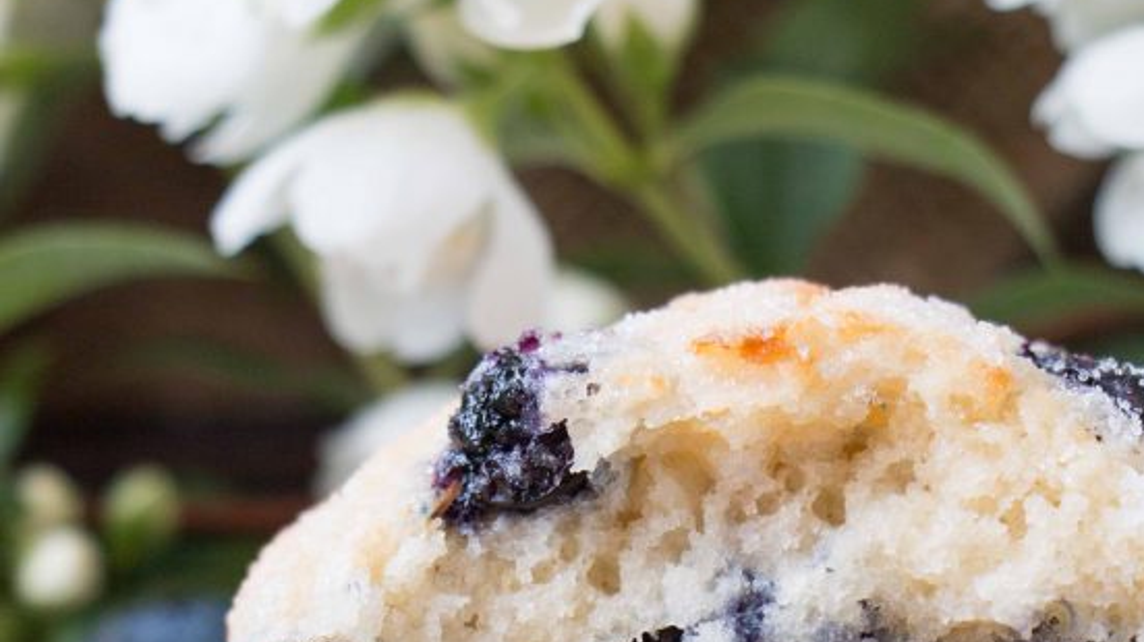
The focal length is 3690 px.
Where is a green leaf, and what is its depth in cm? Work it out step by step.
Pixel: (865, 139)
Opposite edges: (716, 96), (1039, 208)
Size in the image = sqrt((1039 - 716)^2 + (208 - 96)^2) = 342 px
True size ≈ 2.6 cm
Depth = focal length * true size / size in the image = 3690 * 2.6 / 342 = 28.1 cm
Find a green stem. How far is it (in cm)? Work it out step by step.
Pixel: (641, 177)
Opposite edges: (546, 69), (732, 278)
Size in the image = sqrt((732 - 546)^2 + (278 - 69)^2) = 280 px
True size ≈ 2.4 cm
Depth = focal length * true size / size in the image = 3690 * 2.4 / 280 = 31.6 cm
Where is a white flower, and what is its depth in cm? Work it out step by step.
Pixel: (403, 228)
Opposite edges: (262, 160), (541, 297)
Size in the image = sqrt((541 - 262)^2 + (297 - 160)^2) = 311 px
True size ≈ 2.3 cm
Depth = focal length * true size / size in the image = 3690 * 2.3 / 311 = 27.3 cm
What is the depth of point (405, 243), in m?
0.264
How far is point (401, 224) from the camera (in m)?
0.263
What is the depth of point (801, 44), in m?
0.343
